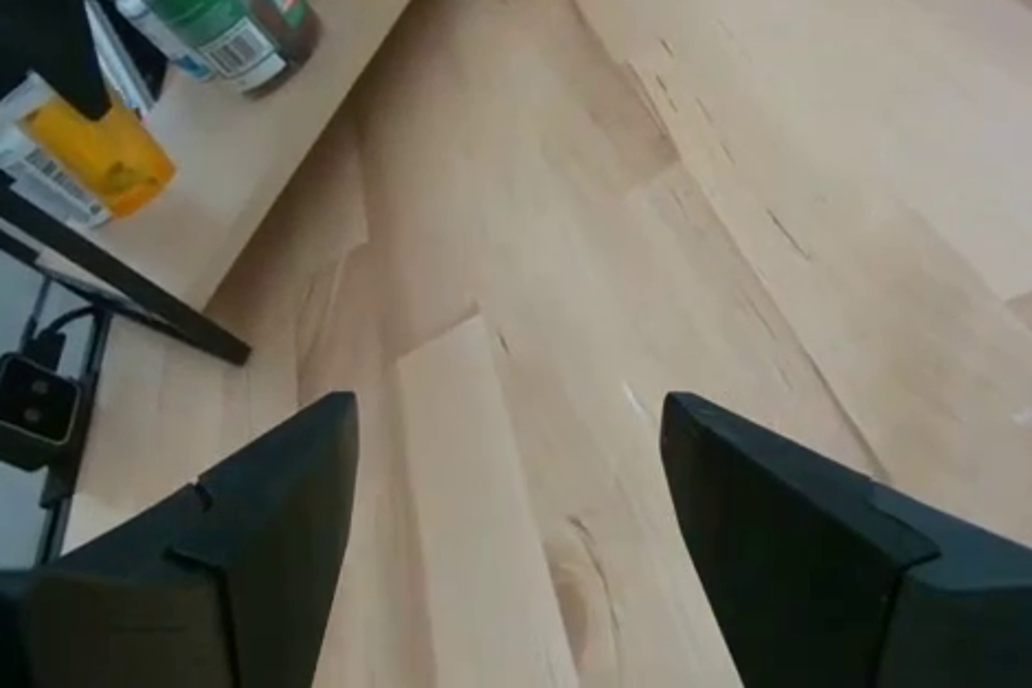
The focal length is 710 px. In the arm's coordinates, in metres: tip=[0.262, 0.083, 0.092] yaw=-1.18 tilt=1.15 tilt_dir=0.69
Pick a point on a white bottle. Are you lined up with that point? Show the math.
White bottle: pixel (49, 185)
Going straight down, the gripper lands at: (722, 603)
Gap right in the image ≈ -0.285 m
Gap up in the image ≈ 0.240 m
Image right, in the arm's axes = (cos(yaw), sin(yaw)) = (cos(-1.18), sin(-1.18)) = (0.381, -0.925)
Image up, in the arm's axes = (-sin(yaw), cos(yaw)) = (0.925, 0.381)
Move = gap right × image right + gap up × image up = -0.285 × (0.381, -0.925) + 0.240 × (0.925, 0.381) = (0.113, 0.355) m
Goal = tip + move = (0.262, 0.083) + (0.113, 0.355) = (0.375, 0.438) m
Distance to move = √(0.113² + 0.355²) = 0.373 m
Lined up (within 0.02 m)? 0.373 ≥ 0.02, so no
